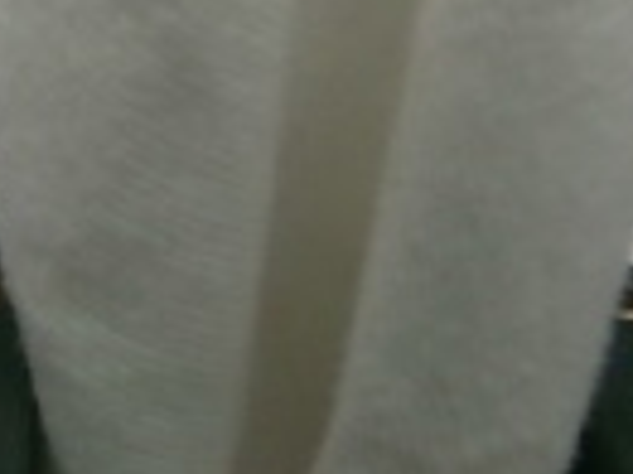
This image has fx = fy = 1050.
Let me know whether pixel column 74, row 287 is farther from the camera than 1 in. Reply YES or NO. Answer: YES.
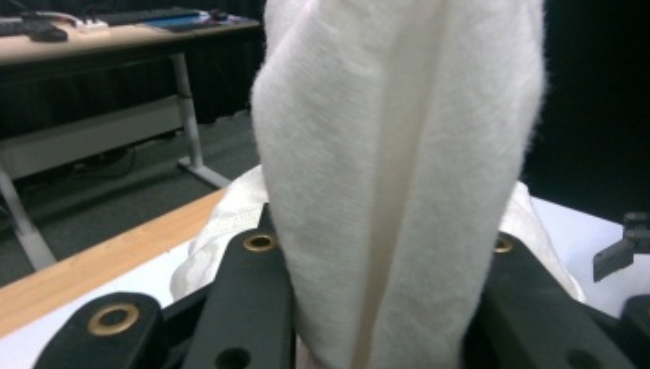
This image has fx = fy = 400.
Let me know whether pixel column 190, row 158 is farther from the camera than 39 in. Reply YES or NO. Answer: YES.
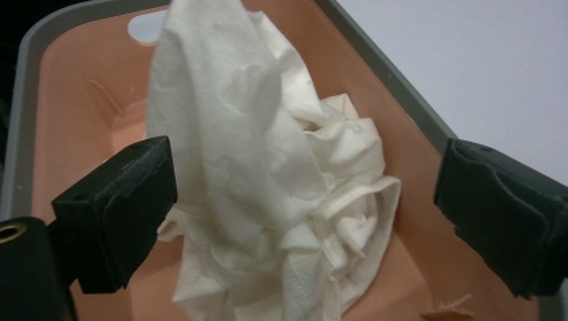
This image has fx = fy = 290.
Let me know whether pixel column 153, row 149 is farther from the camera than 1.7 in. Reply YES or NO. Answer: YES.
